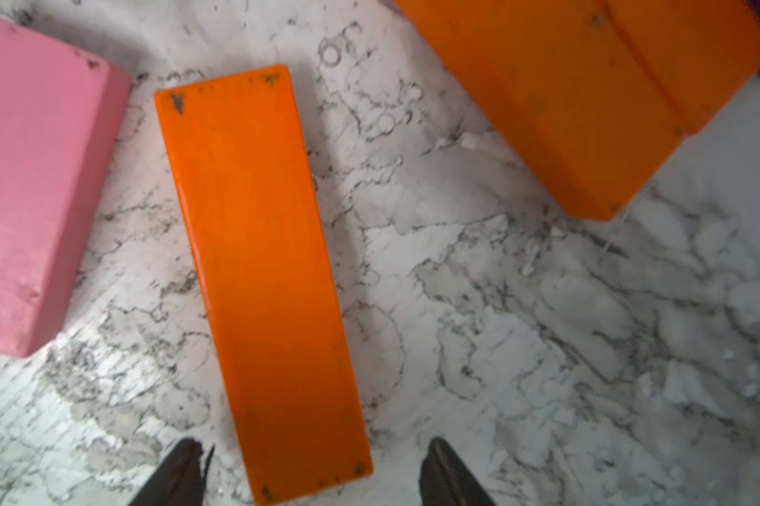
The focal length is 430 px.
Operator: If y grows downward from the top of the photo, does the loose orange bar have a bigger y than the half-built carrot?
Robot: Yes.
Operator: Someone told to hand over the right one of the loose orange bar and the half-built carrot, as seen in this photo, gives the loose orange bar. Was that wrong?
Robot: Yes.
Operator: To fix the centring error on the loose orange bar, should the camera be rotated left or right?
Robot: Left.
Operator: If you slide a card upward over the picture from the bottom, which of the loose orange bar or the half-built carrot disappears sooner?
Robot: The loose orange bar.
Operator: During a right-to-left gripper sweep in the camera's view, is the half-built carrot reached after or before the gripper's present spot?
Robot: Before.
